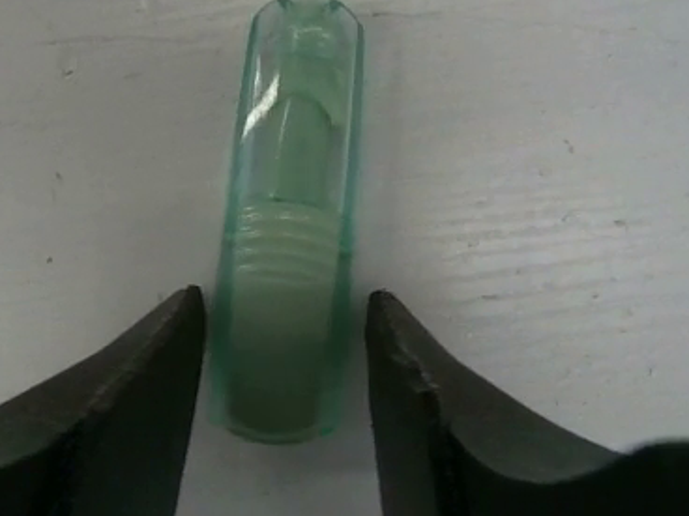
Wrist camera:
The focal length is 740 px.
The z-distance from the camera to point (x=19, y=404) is 8.7 cm.
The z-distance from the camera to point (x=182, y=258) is 14.7 cm.
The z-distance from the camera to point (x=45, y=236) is 14.5 cm.
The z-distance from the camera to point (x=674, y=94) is 14.0 cm.
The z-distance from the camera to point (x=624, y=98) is 14.0 cm.
